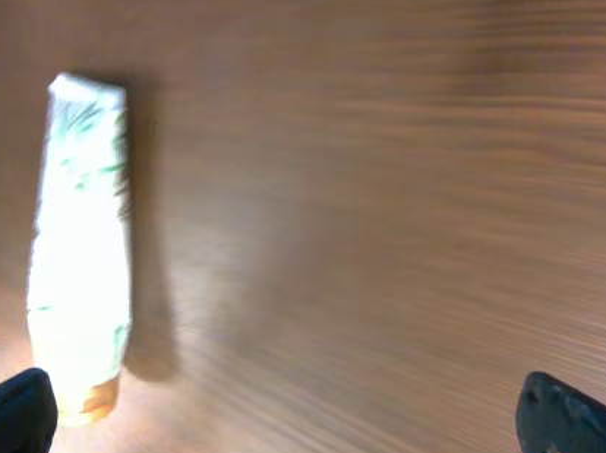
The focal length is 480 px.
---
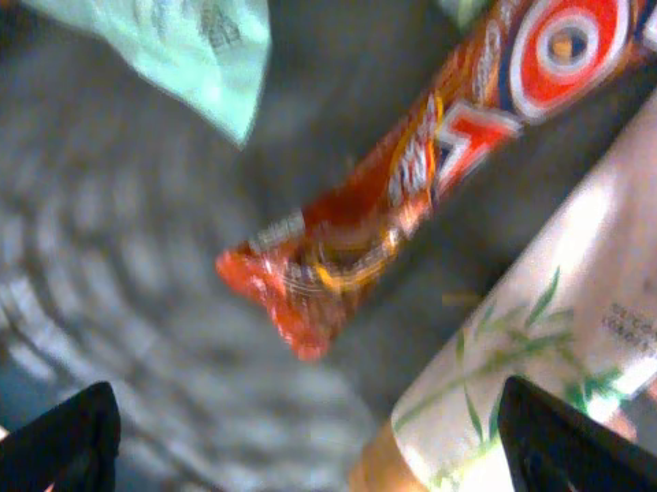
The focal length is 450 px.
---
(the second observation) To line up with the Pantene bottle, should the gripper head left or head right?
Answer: right
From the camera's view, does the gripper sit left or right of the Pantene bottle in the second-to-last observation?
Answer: right
